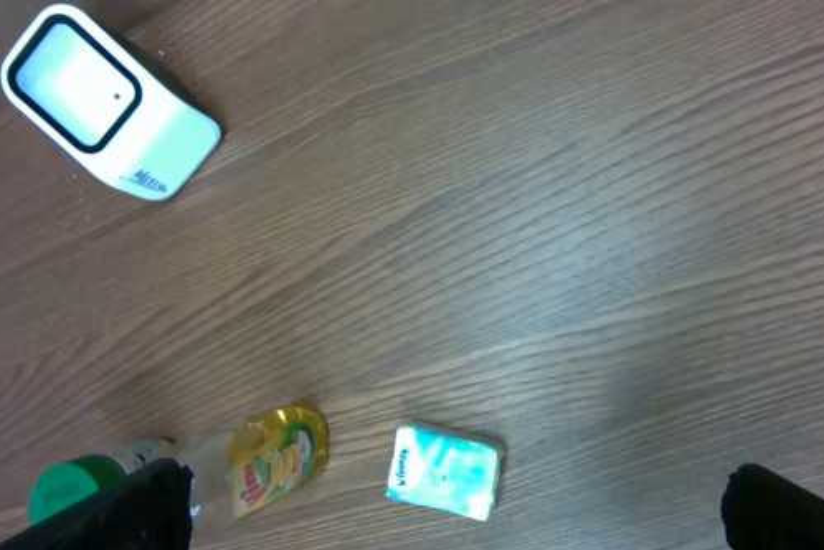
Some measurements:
lateral gap to the ribbed green lid ... 11.0 inches left
the ribbed green lid depth (from camera) ... 14.5 inches
